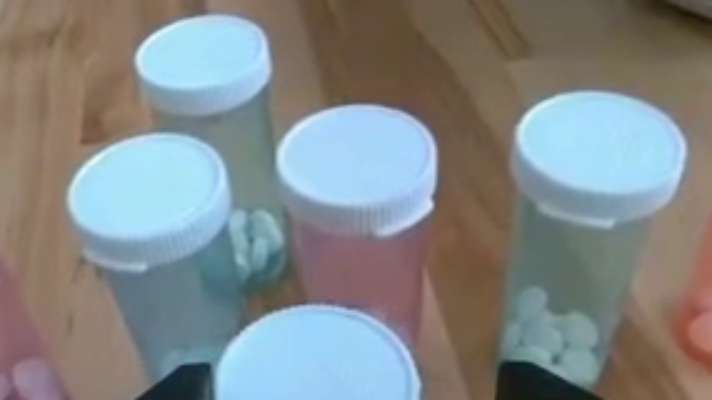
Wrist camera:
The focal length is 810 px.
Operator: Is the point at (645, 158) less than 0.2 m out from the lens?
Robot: Yes.
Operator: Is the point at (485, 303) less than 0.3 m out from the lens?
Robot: Yes.
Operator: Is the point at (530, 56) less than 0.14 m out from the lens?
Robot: No.
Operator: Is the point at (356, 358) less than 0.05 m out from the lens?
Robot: No.
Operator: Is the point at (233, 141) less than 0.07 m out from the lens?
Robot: No.
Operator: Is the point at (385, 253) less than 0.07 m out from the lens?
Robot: No.
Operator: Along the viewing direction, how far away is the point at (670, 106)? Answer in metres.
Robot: 0.239 m.
